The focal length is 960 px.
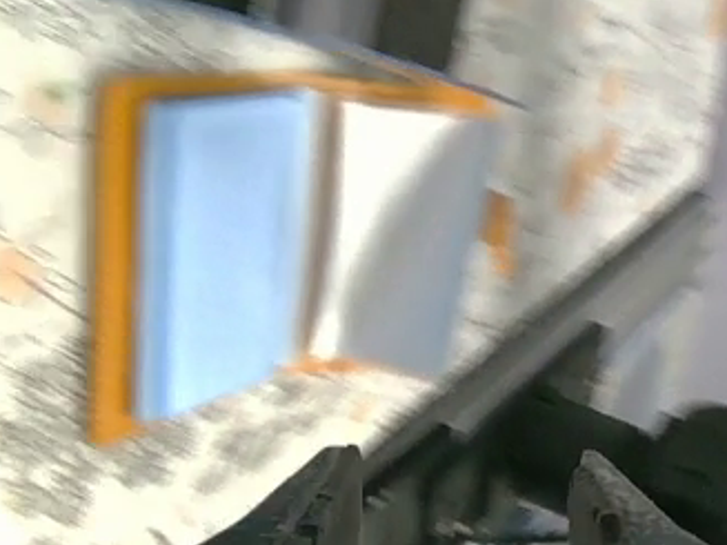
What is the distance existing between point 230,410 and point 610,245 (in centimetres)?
33.4

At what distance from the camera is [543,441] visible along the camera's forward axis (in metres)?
0.507

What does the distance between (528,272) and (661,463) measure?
0.120m

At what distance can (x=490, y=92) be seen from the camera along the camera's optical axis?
0.413 m

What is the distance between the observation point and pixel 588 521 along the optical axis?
0.371ft

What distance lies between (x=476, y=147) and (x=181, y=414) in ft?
0.425

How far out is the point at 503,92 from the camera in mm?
422

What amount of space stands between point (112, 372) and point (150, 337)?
0.047 ft

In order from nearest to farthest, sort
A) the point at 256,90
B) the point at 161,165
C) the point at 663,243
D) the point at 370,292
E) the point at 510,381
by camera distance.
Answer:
1. the point at 161,165
2. the point at 256,90
3. the point at 370,292
4. the point at 510,381
5. the point at 663,243

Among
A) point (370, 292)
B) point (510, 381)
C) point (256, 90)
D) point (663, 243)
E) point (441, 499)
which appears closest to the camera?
point (256, 90)

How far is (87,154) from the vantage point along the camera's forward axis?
0.835 feet

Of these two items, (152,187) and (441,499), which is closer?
(152,187)

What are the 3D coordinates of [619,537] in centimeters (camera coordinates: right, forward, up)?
(2.8, 10.0, -2.9)

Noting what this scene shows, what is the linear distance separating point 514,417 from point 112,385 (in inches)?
11.09

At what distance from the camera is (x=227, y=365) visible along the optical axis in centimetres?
30.7

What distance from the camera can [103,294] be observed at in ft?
0.874

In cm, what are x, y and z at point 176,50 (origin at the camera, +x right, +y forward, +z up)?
(-4.9, 26.9, 5.9)

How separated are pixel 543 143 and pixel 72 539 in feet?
0.955

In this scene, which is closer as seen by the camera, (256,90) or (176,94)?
(176,94)

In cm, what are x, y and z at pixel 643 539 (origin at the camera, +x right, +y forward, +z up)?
(3.0, 9.8, -2.9)

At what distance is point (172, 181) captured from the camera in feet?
0.879

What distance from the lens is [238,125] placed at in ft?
0.931

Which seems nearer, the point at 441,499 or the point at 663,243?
the point at 441,499
